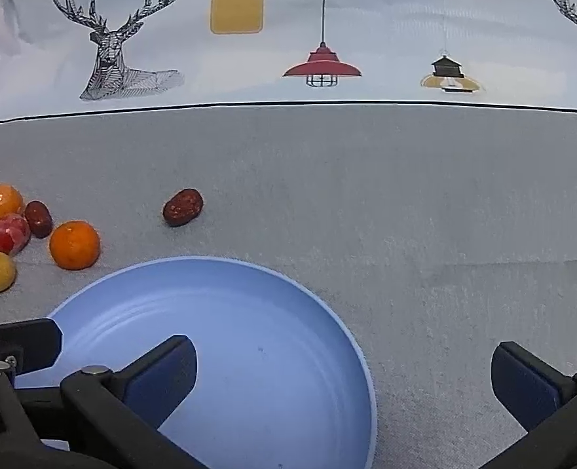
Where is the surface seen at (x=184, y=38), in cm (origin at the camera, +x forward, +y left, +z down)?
(53.8, 12.7, -22.8)

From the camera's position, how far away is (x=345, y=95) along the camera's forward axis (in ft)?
1.576

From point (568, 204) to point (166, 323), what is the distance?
12.36 inches

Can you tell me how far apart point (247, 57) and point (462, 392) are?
42.8cm

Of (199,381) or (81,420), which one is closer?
(81,420)

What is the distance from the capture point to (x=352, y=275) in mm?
315

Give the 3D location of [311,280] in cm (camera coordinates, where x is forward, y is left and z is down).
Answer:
(31.5, -1.5, 3.0)

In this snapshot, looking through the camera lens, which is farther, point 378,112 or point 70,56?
point 70,56

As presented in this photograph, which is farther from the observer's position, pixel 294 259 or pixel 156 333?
pixel 294 259

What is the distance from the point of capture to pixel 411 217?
0.348 m

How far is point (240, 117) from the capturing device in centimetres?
46.2

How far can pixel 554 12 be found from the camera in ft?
1.621

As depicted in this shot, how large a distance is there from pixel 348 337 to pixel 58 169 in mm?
321

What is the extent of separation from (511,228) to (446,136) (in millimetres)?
122

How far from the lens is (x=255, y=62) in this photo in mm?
527

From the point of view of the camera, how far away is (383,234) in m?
0.338

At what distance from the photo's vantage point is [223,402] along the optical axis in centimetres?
25.5

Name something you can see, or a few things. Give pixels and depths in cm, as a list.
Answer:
- round light-blue plastic plate (283,315): 28.3 cm
